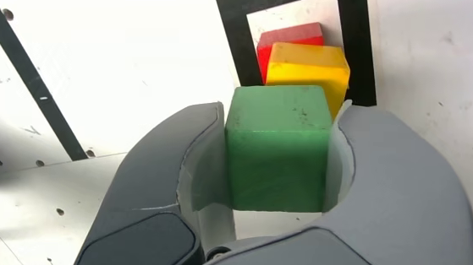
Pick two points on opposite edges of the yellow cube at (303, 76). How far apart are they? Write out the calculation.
Real size ≈ 4.0 cm
Endpoints: (267, 71), (347, 84)
Size in the image = √((347 - 267)² + (84 - 71)²) = 81 px
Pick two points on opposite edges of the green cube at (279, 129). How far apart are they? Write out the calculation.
Real size ≈ 5.1 cm
Endpoints: (279, 86), (279, 210)
Size in the image = 210 - 86 = 124 px
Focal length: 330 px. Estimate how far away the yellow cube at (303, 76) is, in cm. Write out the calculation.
Depth = focal length · real size / size in the image = 330 · 4.0 / 81 = 16.3 cm
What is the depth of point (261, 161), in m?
0.118
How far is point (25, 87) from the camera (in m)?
0.295
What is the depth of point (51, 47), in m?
0.270
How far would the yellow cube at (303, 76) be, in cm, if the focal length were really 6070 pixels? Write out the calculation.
Depth = focal length · real size / size in the image = 6070 · 4.0 / 81 = 299.8 cm
